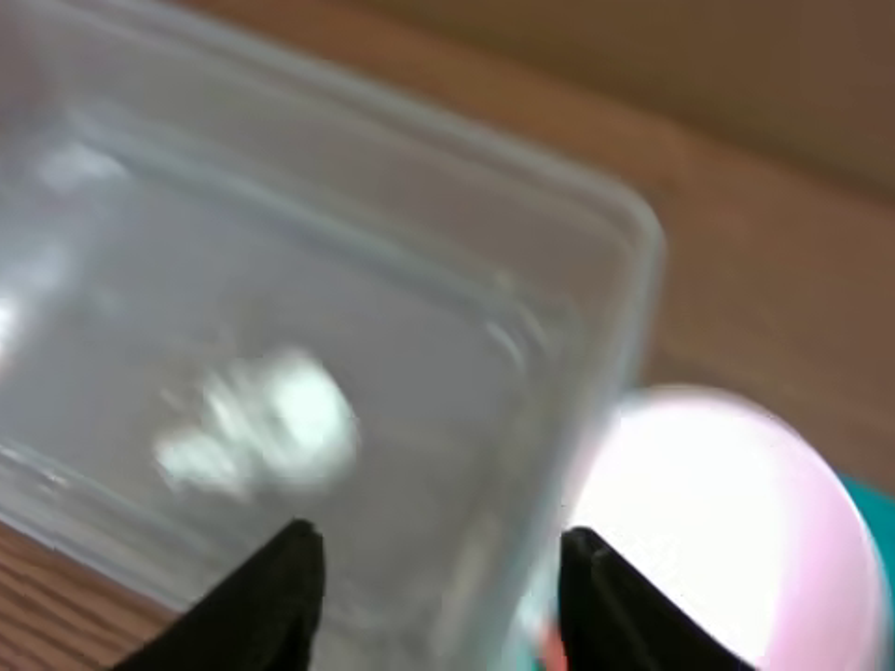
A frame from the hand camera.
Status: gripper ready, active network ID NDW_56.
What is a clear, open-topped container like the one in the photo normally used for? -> It is normally used for holding or storing things.
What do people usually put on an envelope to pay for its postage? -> A stamp
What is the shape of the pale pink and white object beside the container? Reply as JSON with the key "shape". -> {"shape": "round"}
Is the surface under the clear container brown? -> Yes, the surface under the container is brown.
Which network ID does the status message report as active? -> NDW_56
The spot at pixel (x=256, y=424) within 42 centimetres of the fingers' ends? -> yes
